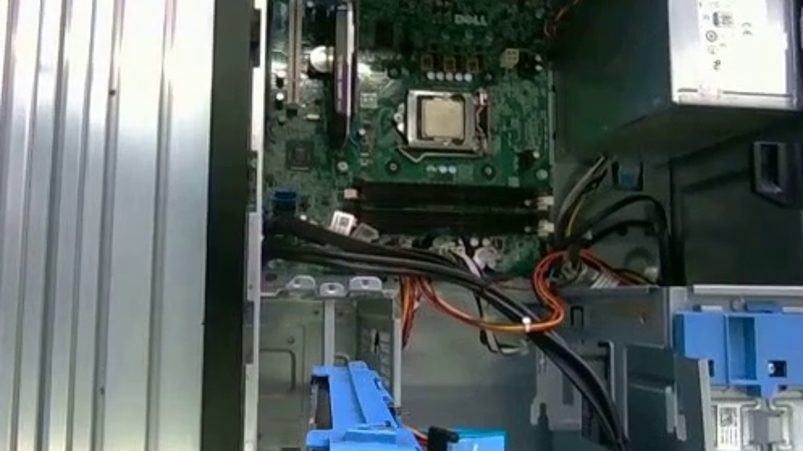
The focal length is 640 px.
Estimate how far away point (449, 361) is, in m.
0.498
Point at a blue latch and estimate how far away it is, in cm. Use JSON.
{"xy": [760, 348], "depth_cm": 34.1}
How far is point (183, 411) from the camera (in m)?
0.475
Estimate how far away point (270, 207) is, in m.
0.476
